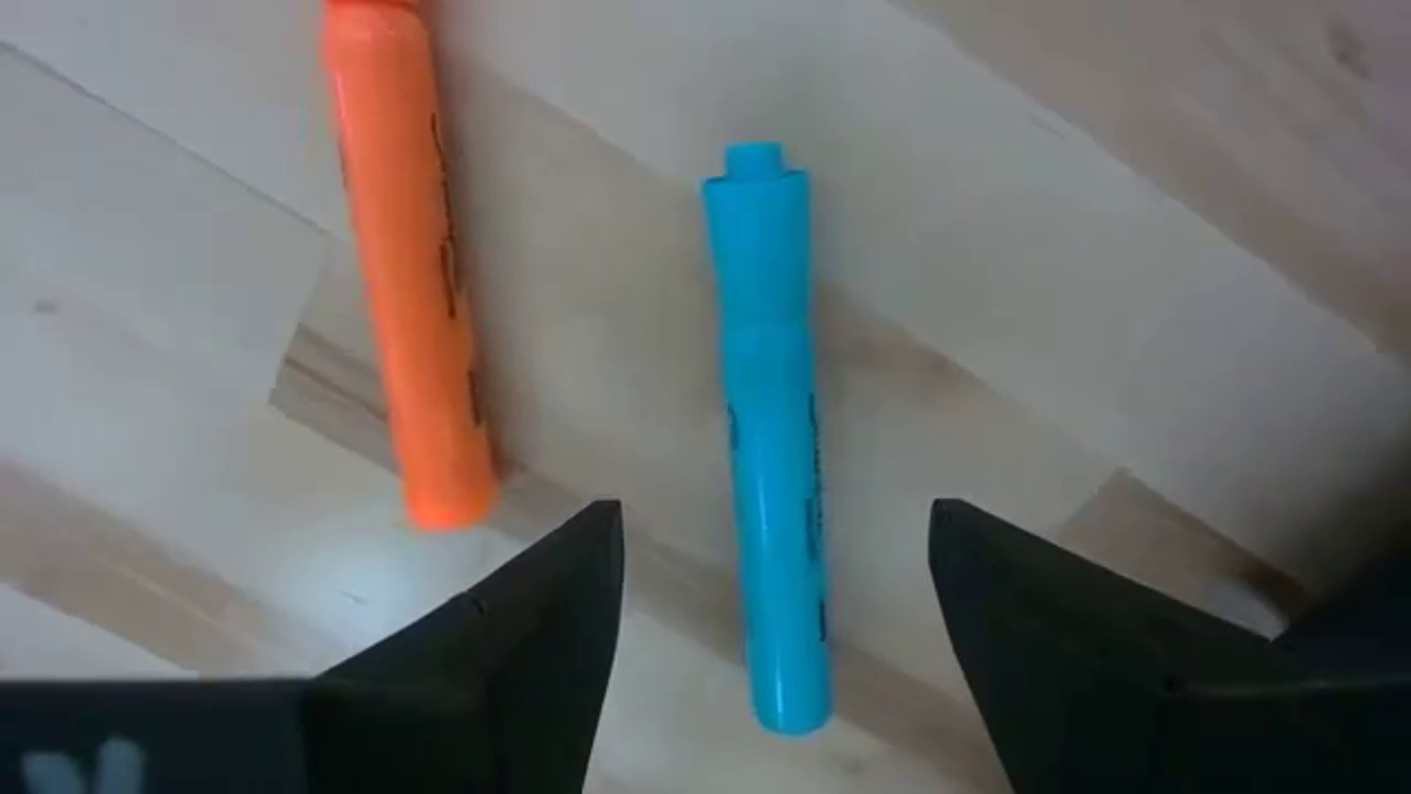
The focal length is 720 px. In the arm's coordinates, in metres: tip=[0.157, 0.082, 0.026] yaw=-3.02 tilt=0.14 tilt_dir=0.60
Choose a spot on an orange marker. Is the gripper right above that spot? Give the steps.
Orange marker: pixel (375, 31)
Going straight down, the gripper lands at: (782, 447)
Gap right in the image: about -0.069 m
Gap up in the image: about 0.068 m
Image right, in the arm's axes = (cos(yaw), sin(yaw)) = (cos(-3.02), sin(-3.02)) = (-0.993, -0.121)
Image up, in the arm's axes = (-sin(yaw), cos(yaw)) = (0.121, -0.993)
Move = gap right * image right + gap up * image up = -0.069 * (-0.993, -0.121) + 0.068 * (0.121, -0.993) = (0.077, -0.059) m
Goal = tip + move = (0.157, 0.082) + (0.077, -0.059) = (0.234, 0.023) m
Distance to move = sqrt(0.077^2 + (-0.059)^2) = 0.097 m
Lined up (within 0.02 m)? 0.097 >= 0.02, so no
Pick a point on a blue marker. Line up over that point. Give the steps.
Blue marker: pixel (757, 197)
Going straight down, the gripper lands at: (782, 447)
Gap right in the image: about -0.007 m
Gap up in the image: about 0.044 m
Image right, in the arm's axes = (cos(yaw), sin(yaw)) = (cos(-3.02), sin(-3.02)) = (-0.993, -0.121)
Image up, in the arm's axes = (-sin(yaw), cos(yaw)) = (0.121, -0.993)
Move = gap right * image right + gap up * image up = -0.007 * (-0.993, -0.121) + 0.044 * (0.121, -0.993) = (0.012, -0.043) m
Goal = tip + move = (0.157, 0.082) + (0.012, -0.043) = (0.169, 0.039) m
Distance to move = sqrt(0.012^2 + (-0.043)^2) = 0.045 m
Lined up already (within 0.02 m)? 0.045 >= 0.02, so no
